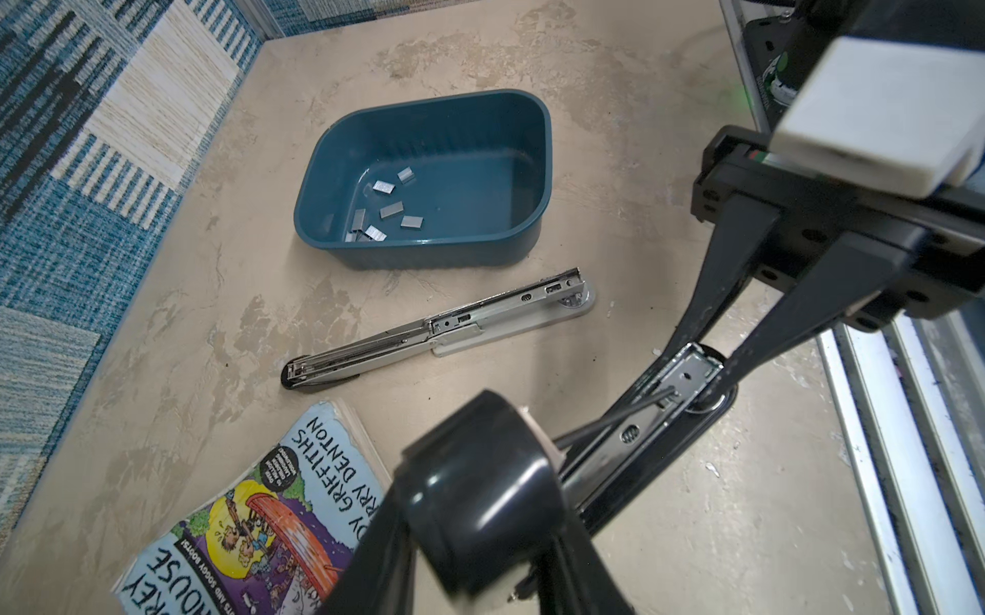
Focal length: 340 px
Is the book at pixel 258,554 neither left of the centre nor in the exact middle of the photo? Answer: no
Would at least one of these be false in the camera view: 'the book at pixel 258,554 is right of the gripper', 'the gripper is left of the book at pixel 258,554'? Answer: yes
